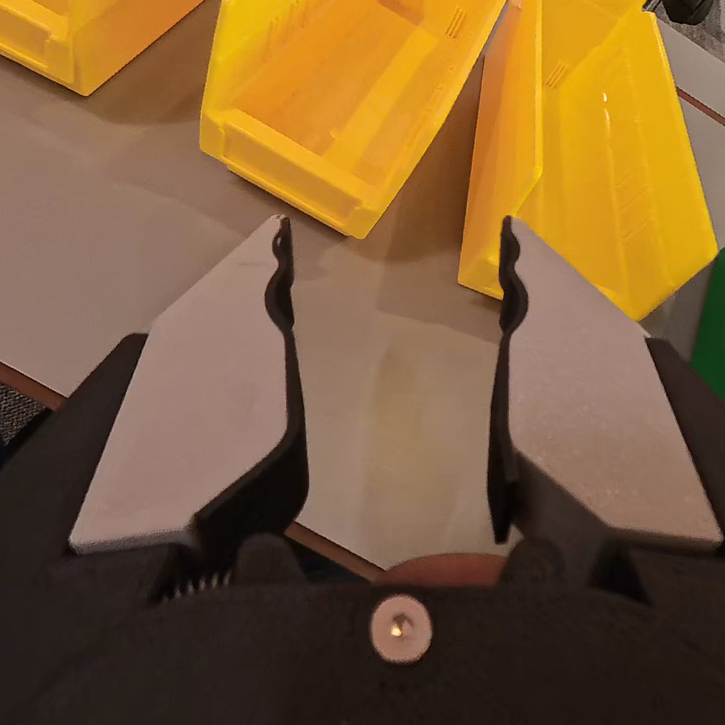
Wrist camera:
Input: I need the actual distance from the spot at 649,487 to the spot at 77,226, not the on-screen one. I need it in cm. Format: JSON
Output: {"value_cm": 26.4}
Input: I'd like to know the distance between the spot at 77,188 and the spot at 722,580. I need it in cm. Format: JSON
Output: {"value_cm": 29.0}
Input: Does the gap between the lens and the spot at 212,226 exceed 61 cm? Format: JSON
Output: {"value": false}
Input: What's the range from the camera to the spot at 0,199? I need it in cm. Format: JSON
Output: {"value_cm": 24.4}
